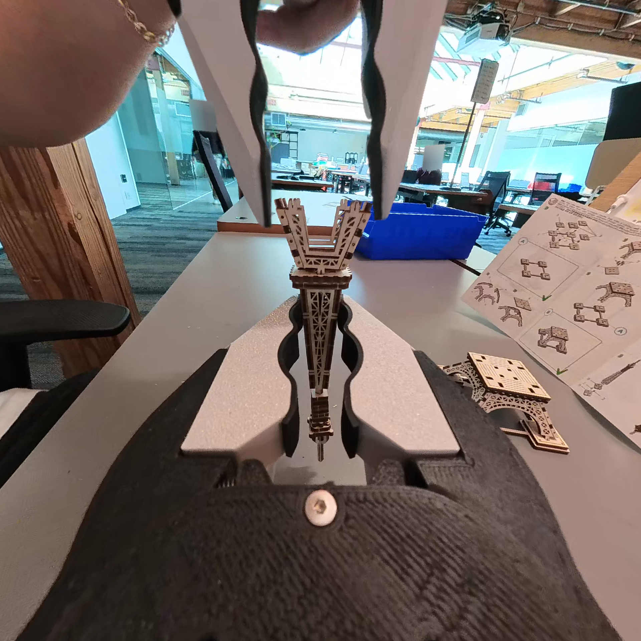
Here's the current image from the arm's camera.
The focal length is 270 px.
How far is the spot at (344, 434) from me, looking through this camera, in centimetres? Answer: Approximately 7.8 cm
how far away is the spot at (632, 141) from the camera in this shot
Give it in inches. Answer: Approximately 52.3 in
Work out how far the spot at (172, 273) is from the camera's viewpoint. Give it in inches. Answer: Approximately 94.6 in
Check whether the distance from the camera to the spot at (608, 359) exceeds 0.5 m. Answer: No
